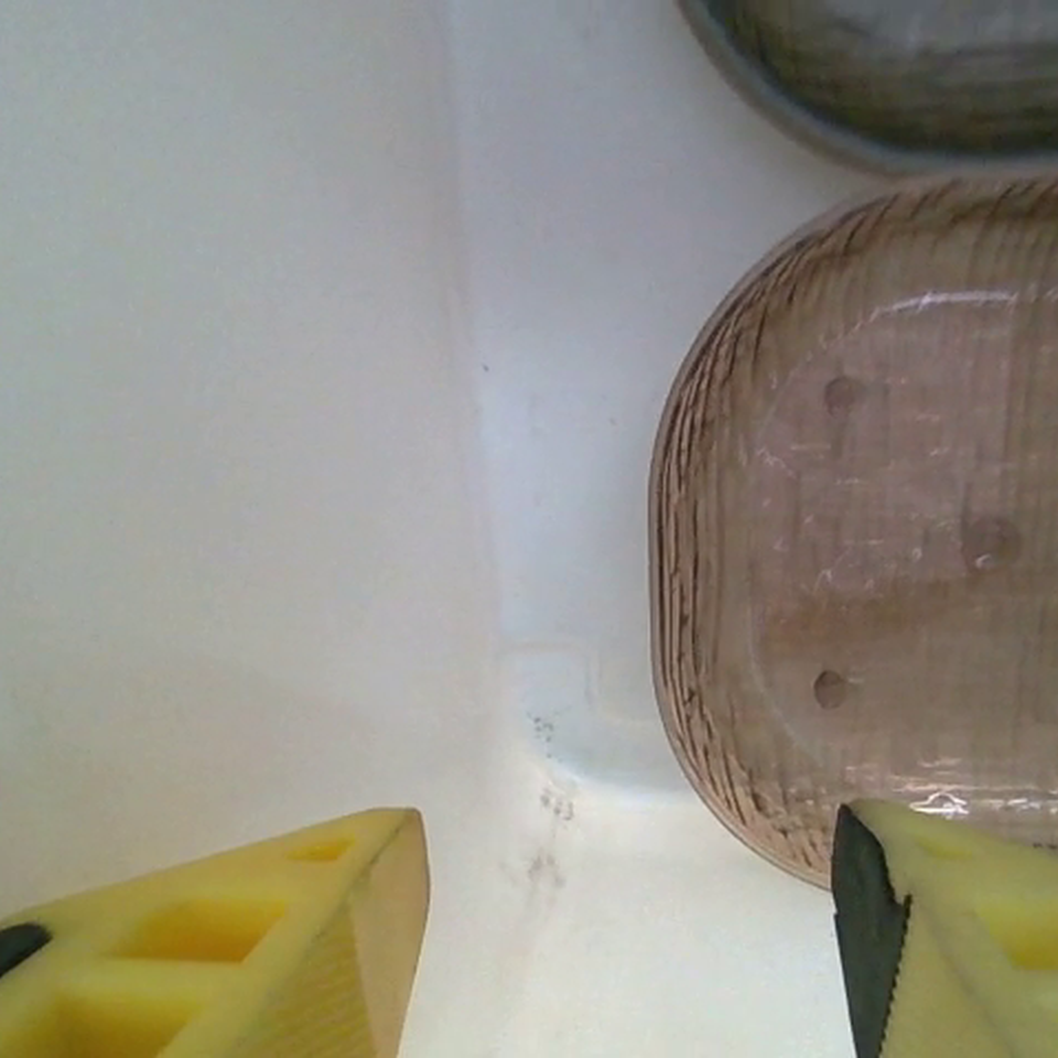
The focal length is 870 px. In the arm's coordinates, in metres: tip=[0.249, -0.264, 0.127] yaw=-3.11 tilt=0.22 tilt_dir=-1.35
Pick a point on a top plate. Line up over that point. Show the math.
Top plate: pixel (911, 82)
Going straight down, the gripper lands at: (644, 574)
Error right in the image ≈ 0.053 m
Error up in the image ≈ 0.100 m
Image right, in the arm's axes = (cos(yaw), sin(yaw)) = (cos(-3.11), sin(-3.11)) = (-1.000, -0.032)
Image up, in the arm's axes = (-sin(yaw), cos(yaw)) = (0.032, -1.000)
Move = error right * image right + error up * image up = 0.053 * (-1.000, -0.032) + 0.100 * (0.032, -1.000) = (-0.050, -0.102) m
New position = tip + move = (0.249, -0.264) + (-0.050, -0.102) = (0.199, -0.366) m
Distance to move = sqrt((-0.050)^2 + (-0.102)^2) = 0.114 m
Lined up before the move (within 0.02 m)? 0.114 >= 0.02, so no
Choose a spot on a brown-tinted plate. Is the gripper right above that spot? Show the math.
Brown-tinted plate: pixel (988, 490)
Going straight down, the gripper lands at: (644, 574)
Error right in the image ≈ 0.077 m
Error up in the image ≈ 0.019 m
Image right, in the arm's axes = (cos(yaw), sin(yaw)) = (cos(-3.11), sin(-3.11)) = (-1.000, -0.032)
Image up, in the arm's axes = (-sin(yaw), cos(yaw)) = (0.032, -1.000)
Move = error right * image right + error up * image up = 0.077 * (-1.000, -0.032) + 0.019 * (0.032, -1.000) = (-0.076, -0.021) m
New position = tip + move = (0.249, -0.264) + (-0.076, -0.021) = (0.173, -0.285) m
Distance to move = sqrt((-0.076)^2 + (-0.021)^2) = 0.079 m
Lined up (within 0.02 m)? 0.079 >= 0.02, so no
